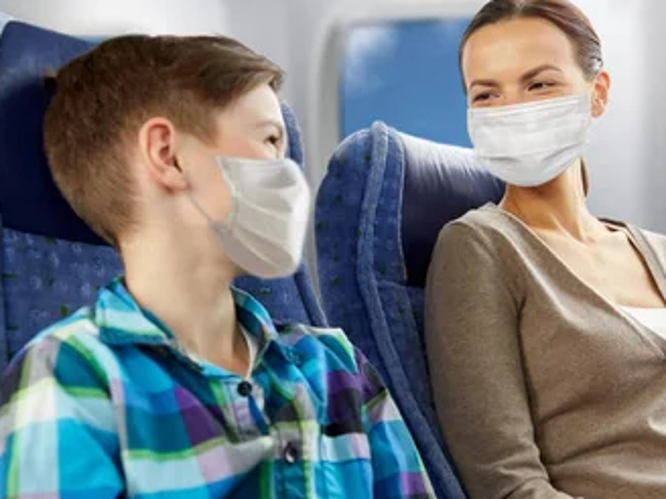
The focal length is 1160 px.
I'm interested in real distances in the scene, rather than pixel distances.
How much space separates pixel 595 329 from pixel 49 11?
2.96 m

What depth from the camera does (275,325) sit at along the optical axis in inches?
56.0

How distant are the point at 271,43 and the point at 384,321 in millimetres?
2261

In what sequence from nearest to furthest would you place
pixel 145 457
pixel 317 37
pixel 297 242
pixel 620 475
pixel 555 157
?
pixel 145 457, pixel 297 242, pixel 620 475, pixel 555 157, pixel 317 37

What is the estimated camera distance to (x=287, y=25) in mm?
3862

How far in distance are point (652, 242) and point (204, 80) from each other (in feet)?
3.25

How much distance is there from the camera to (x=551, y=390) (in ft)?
5.42

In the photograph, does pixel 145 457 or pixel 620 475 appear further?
pixel 620 475

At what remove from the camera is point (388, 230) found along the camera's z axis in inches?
72.0

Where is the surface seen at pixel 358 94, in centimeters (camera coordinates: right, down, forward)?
(8, -49, 373)

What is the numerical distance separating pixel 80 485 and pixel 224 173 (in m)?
0.39

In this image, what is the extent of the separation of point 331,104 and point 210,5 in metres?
0.62

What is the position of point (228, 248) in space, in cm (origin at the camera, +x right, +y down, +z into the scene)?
(-11, 0, 128)

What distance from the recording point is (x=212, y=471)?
1155mm

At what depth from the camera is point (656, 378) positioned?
5.57ft

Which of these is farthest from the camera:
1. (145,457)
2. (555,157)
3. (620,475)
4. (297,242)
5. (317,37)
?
(317,37)

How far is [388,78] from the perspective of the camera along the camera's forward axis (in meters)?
3.85

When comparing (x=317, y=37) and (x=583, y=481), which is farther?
(x=317, y=37)

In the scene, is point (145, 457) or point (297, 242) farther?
point (297, 242)

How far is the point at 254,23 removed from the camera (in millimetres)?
3906

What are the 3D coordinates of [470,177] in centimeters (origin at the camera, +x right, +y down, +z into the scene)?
(24, -13, 204)

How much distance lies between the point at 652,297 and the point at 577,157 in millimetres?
271

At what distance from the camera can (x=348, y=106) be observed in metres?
3.73
